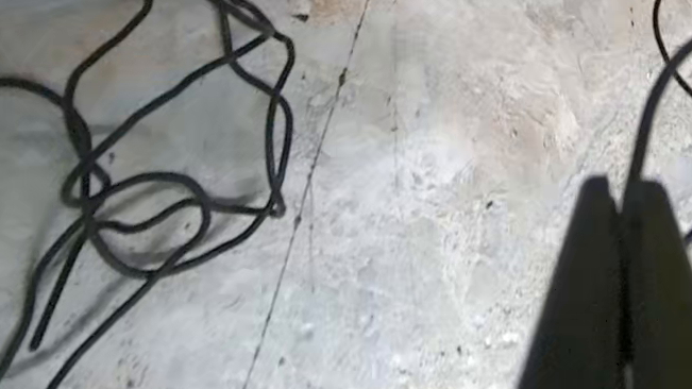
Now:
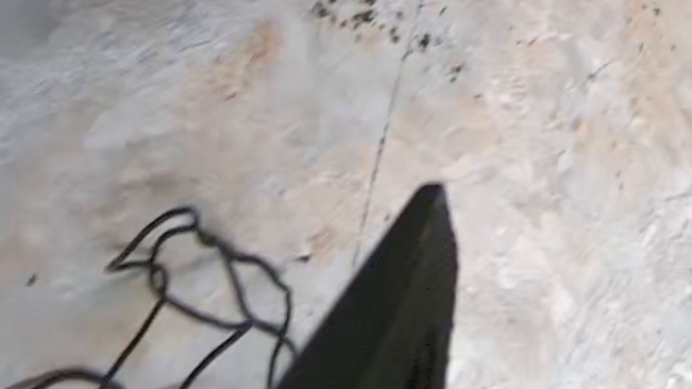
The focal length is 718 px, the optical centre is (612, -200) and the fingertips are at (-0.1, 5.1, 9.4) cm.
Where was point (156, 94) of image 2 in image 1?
out of view
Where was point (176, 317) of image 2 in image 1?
[152, 45]
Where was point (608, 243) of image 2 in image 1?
[616, 76]
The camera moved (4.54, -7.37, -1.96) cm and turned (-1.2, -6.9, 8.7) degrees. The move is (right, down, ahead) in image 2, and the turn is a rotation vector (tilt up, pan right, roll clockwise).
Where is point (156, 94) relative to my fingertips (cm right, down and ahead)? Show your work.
Same point in image 1: out of view, so can't triangulate
Depth ~ 22.5 cm
Right of the camera ~ -14.3 cm
Down from the camera ~ 8.6 cm
From the fingertips = (right, down, depth) - fingertips = (-14.3, 8.6, 22.5) - (-0.1, 5.1, 9.4) = (-14.2, 3.5, 13.1) cm
Would closing now pinch that exact spot? no
